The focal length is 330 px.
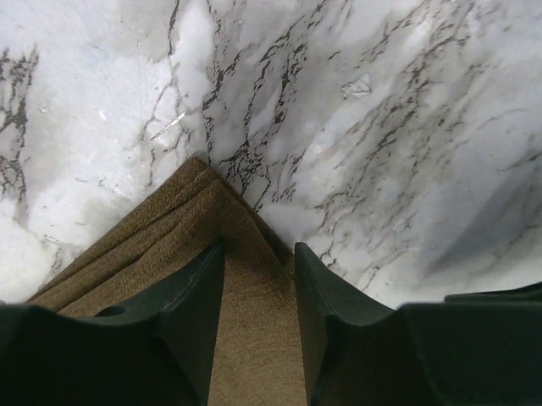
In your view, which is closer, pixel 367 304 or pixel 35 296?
pixel 367 304

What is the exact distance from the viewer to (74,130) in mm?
128

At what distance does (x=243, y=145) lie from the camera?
13.5 centimetres

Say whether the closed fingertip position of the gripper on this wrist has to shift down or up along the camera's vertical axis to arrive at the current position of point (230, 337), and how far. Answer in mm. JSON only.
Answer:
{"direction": "down", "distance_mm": 51}

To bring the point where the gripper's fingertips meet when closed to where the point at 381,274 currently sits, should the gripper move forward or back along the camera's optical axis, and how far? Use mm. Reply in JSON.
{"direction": "forward", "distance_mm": 22}

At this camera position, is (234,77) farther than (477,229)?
No

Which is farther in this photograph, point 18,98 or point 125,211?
point 125,211

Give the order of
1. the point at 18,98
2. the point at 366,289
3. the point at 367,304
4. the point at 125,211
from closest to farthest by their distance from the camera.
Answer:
the point at 367,304 < the point at 18,98 < the point at 125,211 < the point at 366,289

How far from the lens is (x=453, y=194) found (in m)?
0.15

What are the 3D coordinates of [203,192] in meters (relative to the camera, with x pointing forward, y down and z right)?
(0.138, -0.006, -0.029)

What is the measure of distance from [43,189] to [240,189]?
83 millimetres

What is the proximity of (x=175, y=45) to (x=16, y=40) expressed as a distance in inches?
2.11

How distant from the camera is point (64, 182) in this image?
137mm

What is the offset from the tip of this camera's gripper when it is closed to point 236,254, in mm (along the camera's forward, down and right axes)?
(3, 3, -10)

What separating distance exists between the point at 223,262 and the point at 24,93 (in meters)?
0.10

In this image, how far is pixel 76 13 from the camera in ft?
0.36

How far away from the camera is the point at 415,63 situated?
4.90 inches

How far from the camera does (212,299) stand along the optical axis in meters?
0.12

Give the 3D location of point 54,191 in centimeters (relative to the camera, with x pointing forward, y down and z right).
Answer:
(13.9, -0.7, -9.3)

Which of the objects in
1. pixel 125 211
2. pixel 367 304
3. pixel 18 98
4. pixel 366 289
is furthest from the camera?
pixel 366 289

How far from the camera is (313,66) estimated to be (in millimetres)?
123

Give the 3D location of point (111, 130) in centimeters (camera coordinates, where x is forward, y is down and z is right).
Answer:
(12.9, -3.0, -6.3)

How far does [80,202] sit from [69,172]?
14mm

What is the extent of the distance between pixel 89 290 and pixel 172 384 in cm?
10.6

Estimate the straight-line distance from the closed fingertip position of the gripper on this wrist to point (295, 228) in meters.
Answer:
0.02

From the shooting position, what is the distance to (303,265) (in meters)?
0.11

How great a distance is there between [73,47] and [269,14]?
0.228 ft
